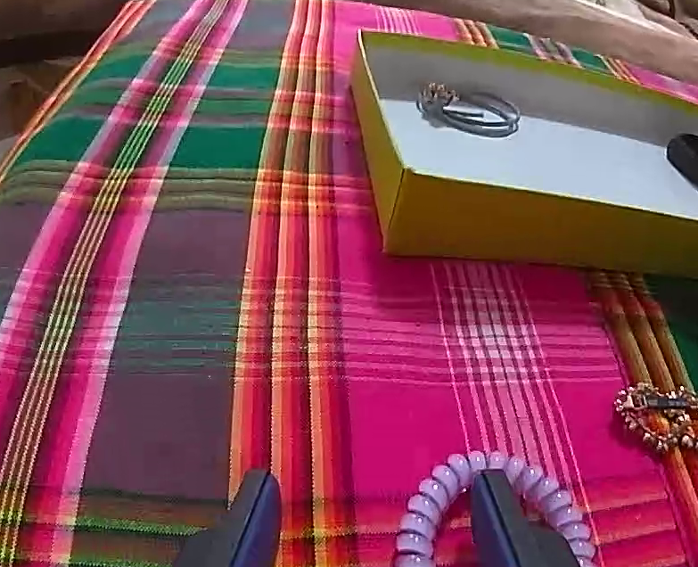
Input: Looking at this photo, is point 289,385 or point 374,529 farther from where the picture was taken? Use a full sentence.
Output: Checking point 289,385 against point 374,529, the farther from the camera turns out to be point 289,385.
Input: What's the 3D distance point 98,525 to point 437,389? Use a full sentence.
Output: Between point 98,525 and point 437,389, the distance is 0.099 m.
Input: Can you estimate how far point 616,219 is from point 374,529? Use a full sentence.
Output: The distance from point 374,529 to point 616,219 is 0.138 m.
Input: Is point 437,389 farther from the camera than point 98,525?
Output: yes
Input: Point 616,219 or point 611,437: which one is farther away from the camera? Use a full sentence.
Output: Depth comparison of point 616,219 and point 611,437: the farther is point 616,219.
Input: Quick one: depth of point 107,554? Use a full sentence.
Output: The scene depth at point 107,554 is 0.105 m.
